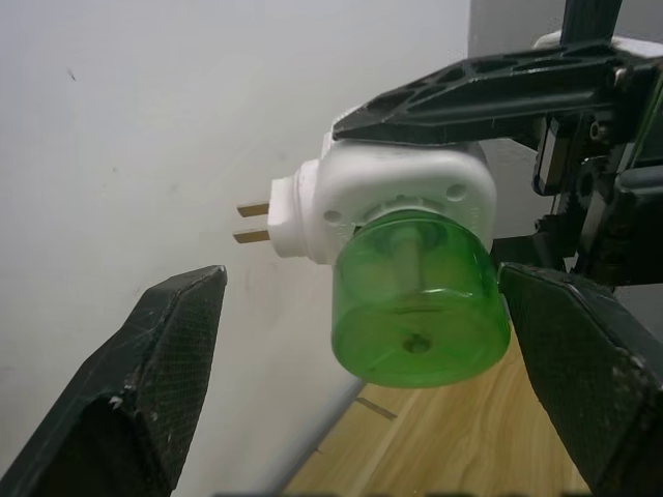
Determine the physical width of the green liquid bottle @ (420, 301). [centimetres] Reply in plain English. To fit around the green liquid bottle @ (420, 301), the fingers should spread 3.9 cm.
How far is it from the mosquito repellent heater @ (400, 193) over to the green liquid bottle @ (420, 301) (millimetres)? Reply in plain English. As the crow flies, the mosquito repellent heater @ (400, 193) to the green liquid bottle @ (420, 301) is 29 mm.
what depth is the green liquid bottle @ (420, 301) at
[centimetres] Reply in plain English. The green liquid bottle @ (420, 301) sits 8.6 cm from the camera.
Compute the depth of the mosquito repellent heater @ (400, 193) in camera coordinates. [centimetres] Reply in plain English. In camera coordinates, the mosquito repellent heater @ (400, 193) has a depth of 10.1 cm.
